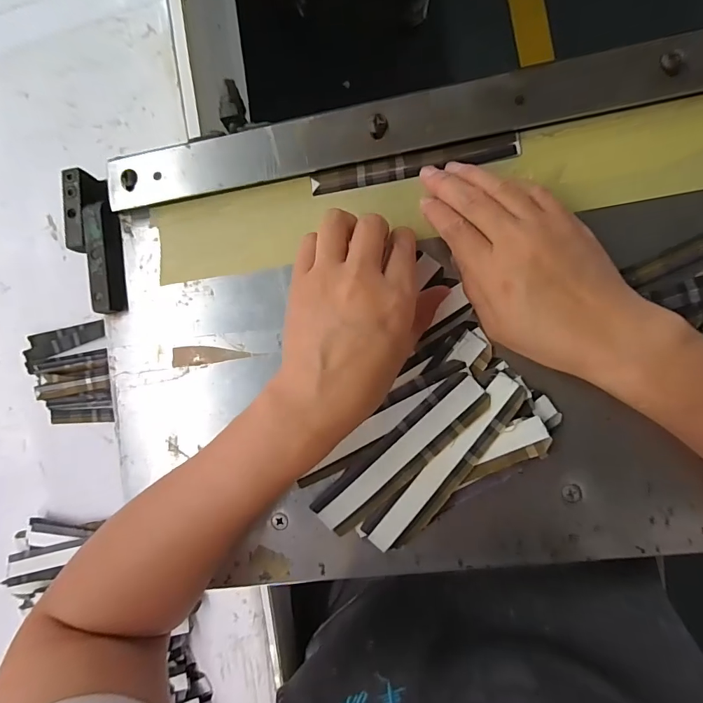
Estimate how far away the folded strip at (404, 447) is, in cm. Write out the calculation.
Edges: (322, 523), (478, 383)
True size ≈ 14.2 cm
Apparent size = sqrt((478 - 322)^2 + (523 - 383)^2) = 210 px
Focal length ≈ 420 px
Depth = focal length * true size / apparent size = 420 * 14.2 / 210 = 28.4 cm
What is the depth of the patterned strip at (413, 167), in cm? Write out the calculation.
Edges: (311, 184), (520, 144)
True size ≈ 14.9 cm
Apparent size = sqrt((520 - 311)^2 + (184 - 144)^2) = 213 px
Depth = focal length * true size / apparent size = 420 * 14.9 / 213 = 29.4 cm
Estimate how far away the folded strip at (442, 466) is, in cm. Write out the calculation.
Edges: (516, 379), (379, 550)
True size ≈ 14.5 cm
Apparent size = sqrt((516 - 379)^2 + (550 - 379)^2) = 219 px
Depth = focal length * true size / apparent size = 420 * 14.5 / 219 = 27.8 cm
